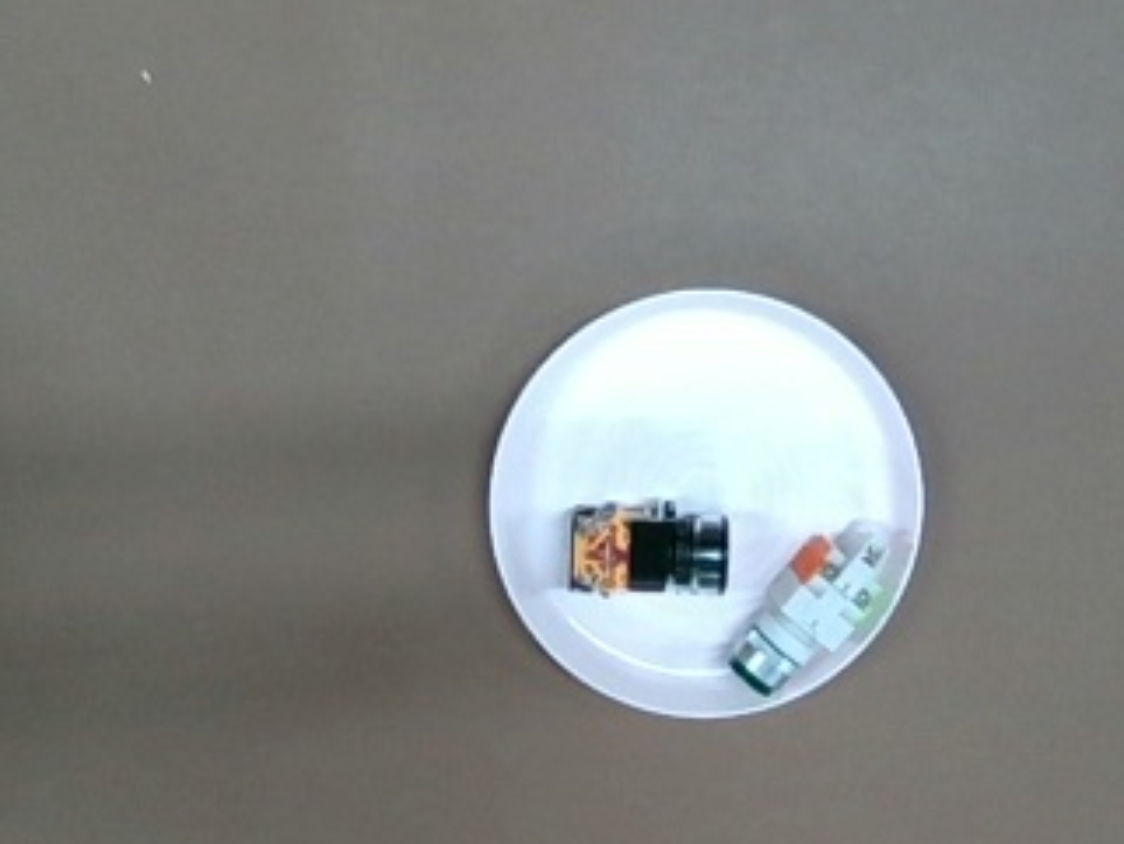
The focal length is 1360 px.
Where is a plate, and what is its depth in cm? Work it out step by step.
Location: (695, 365)
Opposite edges: (488, 506), (926, 506)
Span in pixels = 926 - 488 = 438 px
True span ≈ 18.7 cm
Distance = focal length · true span / span in pixels = 1360 · 18.7 / 438 = 58.1 cm
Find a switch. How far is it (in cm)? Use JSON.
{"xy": [642, 555], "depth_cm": 56.4}
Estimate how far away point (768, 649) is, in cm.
57.4
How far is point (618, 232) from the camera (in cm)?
58.1
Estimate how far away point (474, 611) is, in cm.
59.8
